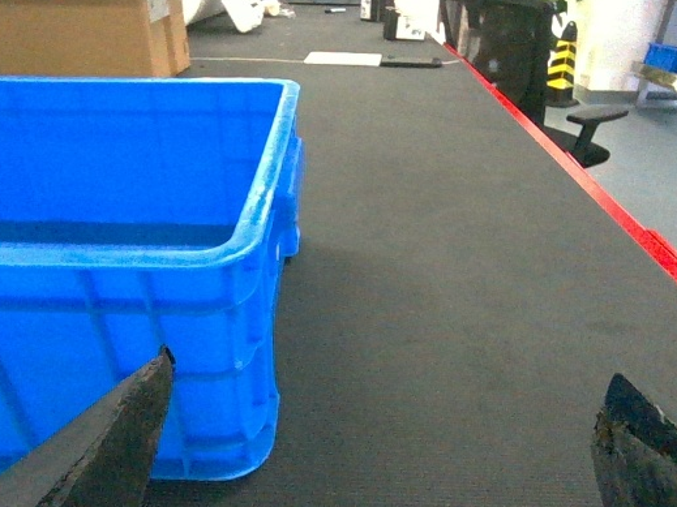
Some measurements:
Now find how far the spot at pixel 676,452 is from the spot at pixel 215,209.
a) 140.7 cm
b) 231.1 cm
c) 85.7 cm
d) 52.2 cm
d) 52.2 cm
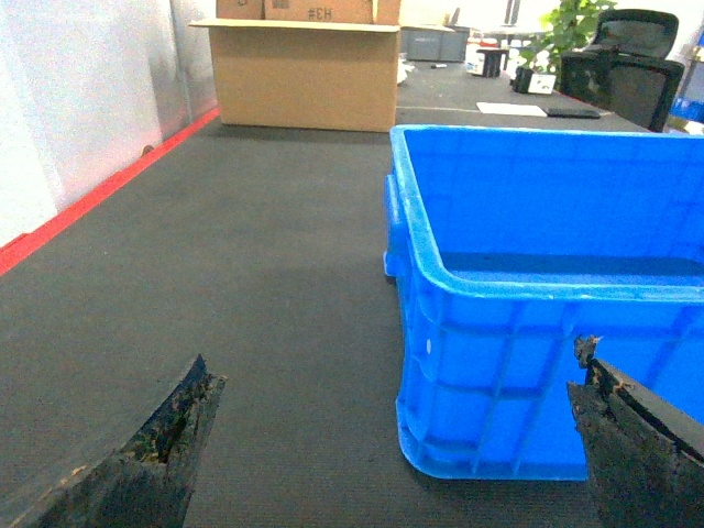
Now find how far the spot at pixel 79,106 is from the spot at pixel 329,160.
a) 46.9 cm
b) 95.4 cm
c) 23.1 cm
a) 46.9 cm
